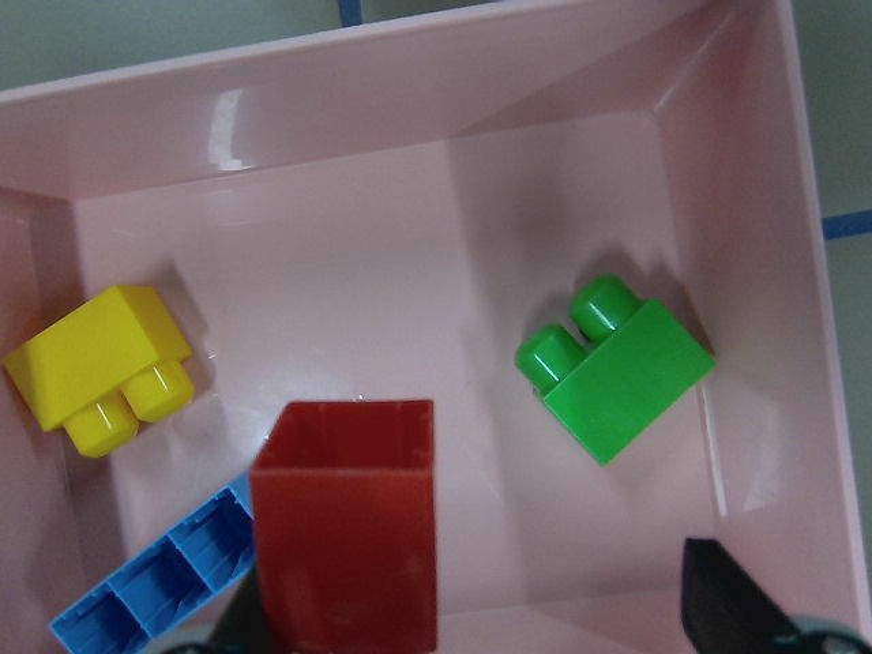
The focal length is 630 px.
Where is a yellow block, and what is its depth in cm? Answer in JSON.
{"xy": [104, 368], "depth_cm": 26.9}
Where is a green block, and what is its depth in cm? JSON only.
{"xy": [606, 387], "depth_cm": 26.0}
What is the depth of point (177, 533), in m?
0.248
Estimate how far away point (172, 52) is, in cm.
29.8
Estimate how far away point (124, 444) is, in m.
0.301
